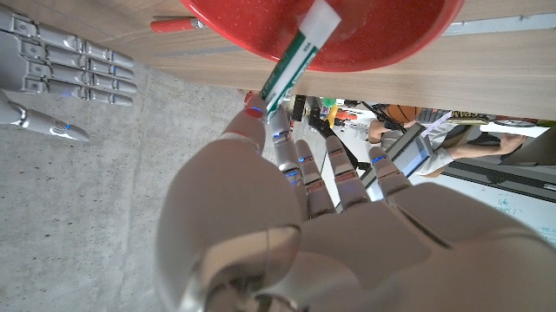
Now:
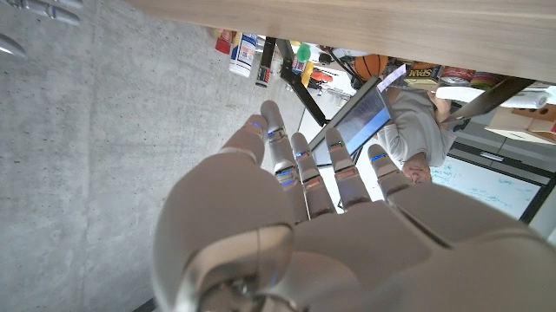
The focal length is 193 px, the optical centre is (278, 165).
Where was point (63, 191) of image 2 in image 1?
[105, 247]
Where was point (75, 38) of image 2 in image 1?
[128, 110]
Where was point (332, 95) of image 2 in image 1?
[356, 131]
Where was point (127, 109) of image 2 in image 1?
[165, 165]
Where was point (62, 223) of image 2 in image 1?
[101, 279]
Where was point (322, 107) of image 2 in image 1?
[348, 144]
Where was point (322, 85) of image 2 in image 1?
[345, 122]
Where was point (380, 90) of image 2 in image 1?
[423, 136]
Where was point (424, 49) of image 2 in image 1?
[486, 104]
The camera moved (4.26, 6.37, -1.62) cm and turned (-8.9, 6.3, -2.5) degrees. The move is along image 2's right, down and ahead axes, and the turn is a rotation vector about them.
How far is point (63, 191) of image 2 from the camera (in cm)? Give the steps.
In image 1: (105, 247)
Lens distortion: small, but non-square pixels can throw off triangulation
Depth by eye ≈ 73.9 cm
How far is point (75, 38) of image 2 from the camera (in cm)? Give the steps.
In image 1: (128, 110)
Lens distortion: small, but non-square pixels can throw off triangulation
Depth by eye ≈ 63.1 cm
